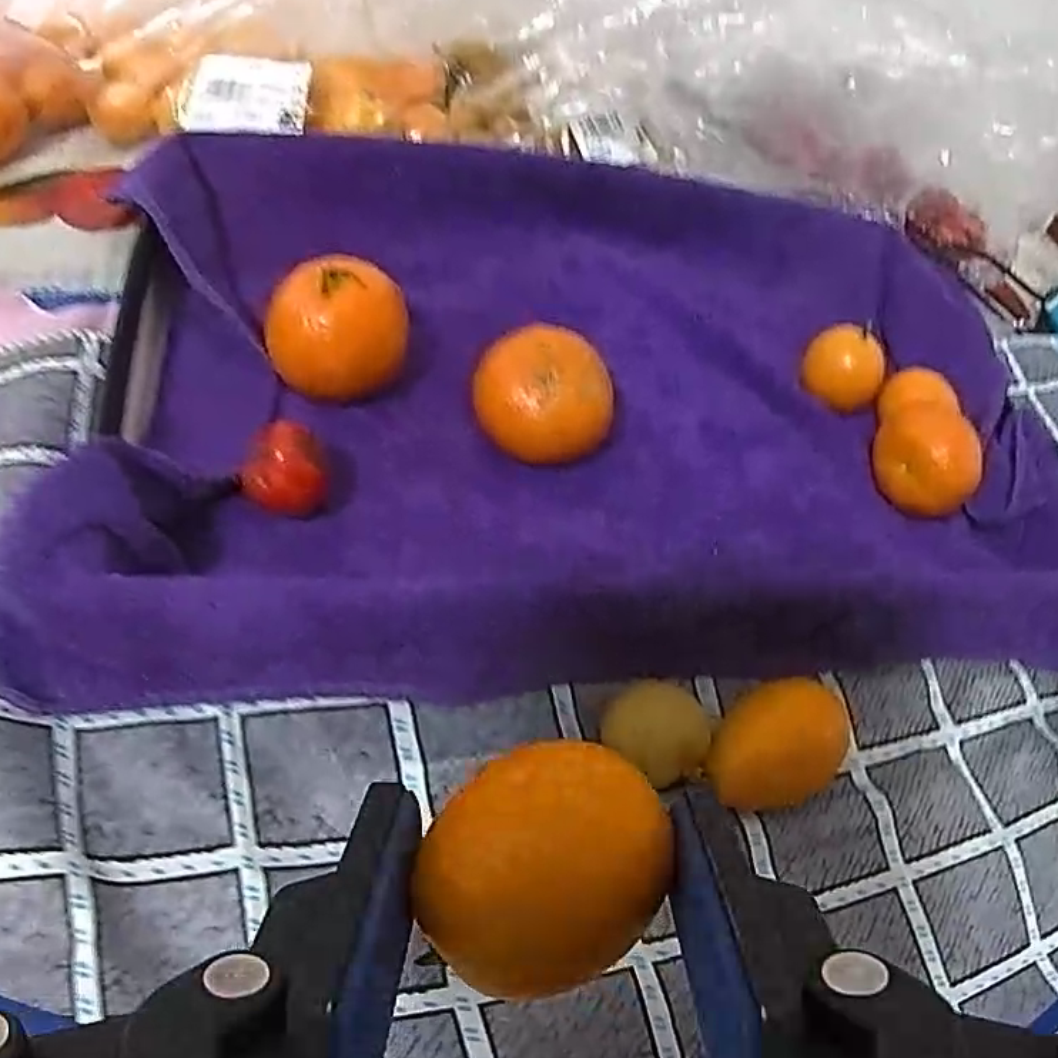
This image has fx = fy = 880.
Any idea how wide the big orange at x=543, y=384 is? 1.6in.
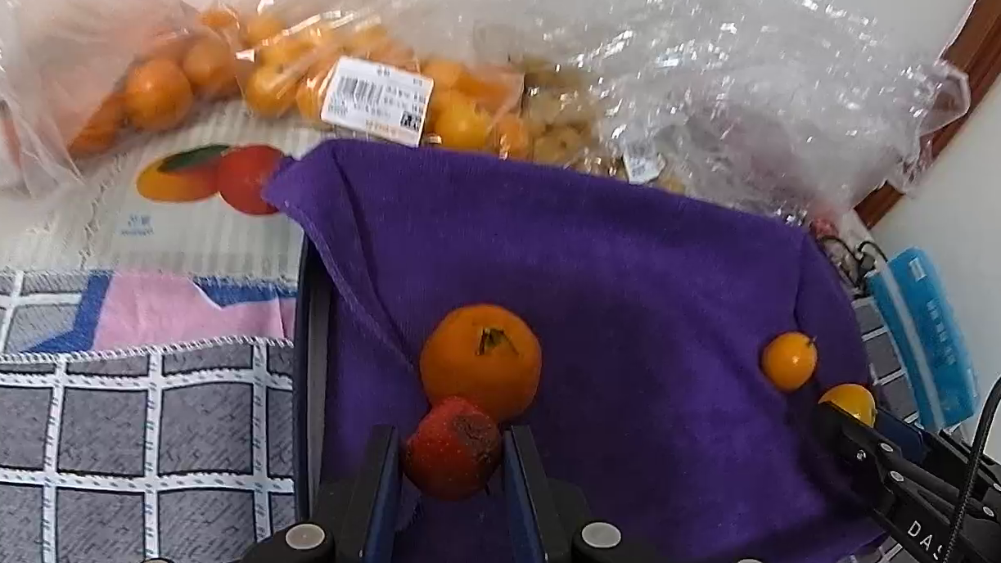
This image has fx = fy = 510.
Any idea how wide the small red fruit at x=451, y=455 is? 0.8in.
